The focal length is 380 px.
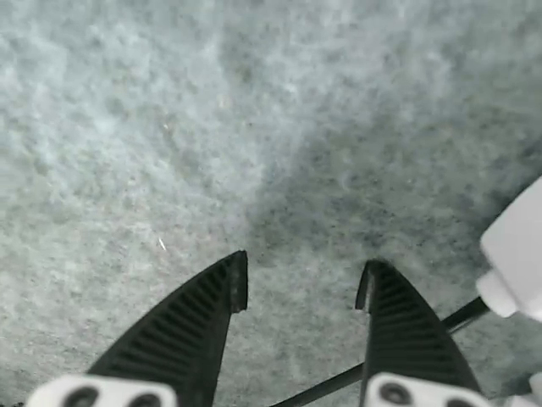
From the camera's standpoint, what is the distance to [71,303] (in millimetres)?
147

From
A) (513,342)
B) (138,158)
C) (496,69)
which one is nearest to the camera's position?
(496,69)

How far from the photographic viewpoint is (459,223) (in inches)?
4.30

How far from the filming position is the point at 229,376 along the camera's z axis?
0.162 metres

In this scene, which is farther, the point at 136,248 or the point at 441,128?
the point at 136,248

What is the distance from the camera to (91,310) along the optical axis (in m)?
0.148

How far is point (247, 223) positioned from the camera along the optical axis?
0.384 ft

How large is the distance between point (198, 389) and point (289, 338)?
68 millimetres

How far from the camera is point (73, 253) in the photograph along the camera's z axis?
132 mm

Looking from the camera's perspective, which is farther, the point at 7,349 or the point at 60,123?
the point at 7,349

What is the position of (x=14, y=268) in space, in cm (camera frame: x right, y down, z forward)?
(-9.6, 2.3, 13.9)

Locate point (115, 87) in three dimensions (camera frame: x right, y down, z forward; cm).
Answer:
(-4.2, -3.0, 9.7)

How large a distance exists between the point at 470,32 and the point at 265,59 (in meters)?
0.045

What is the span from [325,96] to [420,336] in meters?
0.062

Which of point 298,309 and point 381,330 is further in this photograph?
point 298,309

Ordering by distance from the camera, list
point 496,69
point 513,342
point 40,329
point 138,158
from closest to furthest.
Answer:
point 496,69
point 138,158
point 513,342
point 40,329

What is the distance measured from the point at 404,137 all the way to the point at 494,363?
0.100 metres

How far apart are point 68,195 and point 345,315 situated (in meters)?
0.099

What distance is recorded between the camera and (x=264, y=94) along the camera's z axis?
0.094m

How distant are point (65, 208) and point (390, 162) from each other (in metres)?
0.100

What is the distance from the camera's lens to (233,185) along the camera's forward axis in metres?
0.110

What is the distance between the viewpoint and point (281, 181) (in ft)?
0.353

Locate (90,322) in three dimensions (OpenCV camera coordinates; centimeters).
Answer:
(-7.5, 4.7, 15.3)
